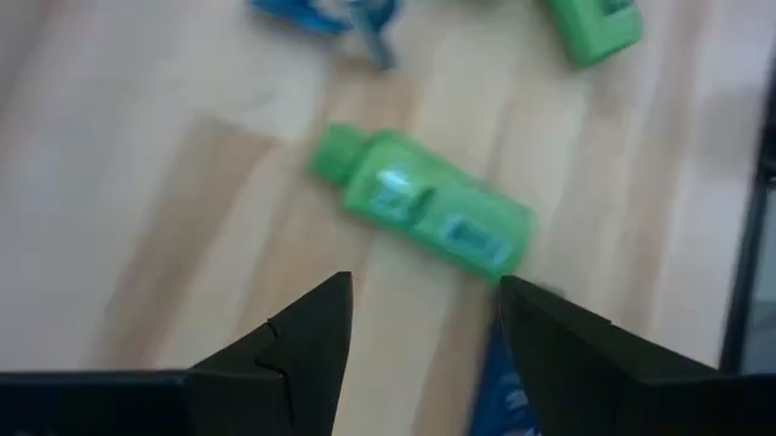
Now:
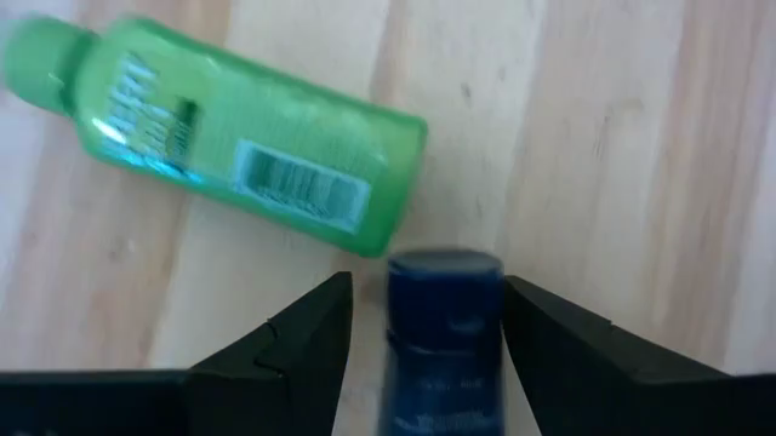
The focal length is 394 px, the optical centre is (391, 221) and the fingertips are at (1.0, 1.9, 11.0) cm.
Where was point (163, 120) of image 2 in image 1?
[410, 199]
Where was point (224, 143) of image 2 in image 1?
[444, 215]
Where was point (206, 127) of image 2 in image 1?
[437, 206]
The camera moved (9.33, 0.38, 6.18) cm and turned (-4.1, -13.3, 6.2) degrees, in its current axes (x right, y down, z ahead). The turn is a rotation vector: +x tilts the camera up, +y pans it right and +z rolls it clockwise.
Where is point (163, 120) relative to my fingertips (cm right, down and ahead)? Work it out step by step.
In image 1: (410, 199)
Lens distortion: small
Corrected for the turn = (410, 199) rotated by (4.1, 13.3, -6.2) degrees = (501, 162)
Disparity in x = 501 - 163 = 338 px
Pixels from centre = 501 - 391 = 110 px
Depth = (focal length · move right - pixels from centre · move ahead) / disparity = (394 · 9.33 - 110 · 6.18) / 338 = (3676.02 - 679.8) / 338 = 2996.22 / 338 = 8.9 cm
Right of the camera = (x - centre x) · depth / focal length = (163 - 391) · 8.9 / 394 = -5.2 cm
Down from the camera = (y - centre y) · depth / focal length = (120 - 221) · 8.9 / 394 = -2.3 cm
Offset = (right, down, depth) - fingertips = (-5.2, -2.3, 8.9) - (1.0, 1.9, 11.0) = (-6.2, -4.2, -2.1) cm
Would the fingertips close on that exact spot? no
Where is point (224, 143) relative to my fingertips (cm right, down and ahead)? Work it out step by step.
In image 1: (444, 215)
Lens distortion: small
Corrected for the turn = (444, 215) rotated by (4.1, 13.3, -6.2) degrees = (540, 174)
Disparity in x = 540 - 224 = 316 px
Pixels from centre = 540 - 391 = 149 px
Depth = (focal length · move right - pixels from centre · move ahead) / disparity = (394 · 9.33 - 149 · 6.18) / 316 = (3676.02 - 920.82) / 316 = 2755.2 / 316 = 8.7 cm
Right of the camera = (x - centre x) · depth / focal length = (224 - 391) · 8.7 / 394 = -3.7 cm
Down from the camera = (y - centre y) · depth / focal length = (143 - 221) · 8.7 / 394 = -1.7 cm
Offset = (right, down, depth) - fingertips = (-3.7, -1.7, 8.7) - (1.0, 1.9, 11.0) = (-4.7, -3.6, -2.3) cm
Would the fingertips close on that exact spot? no
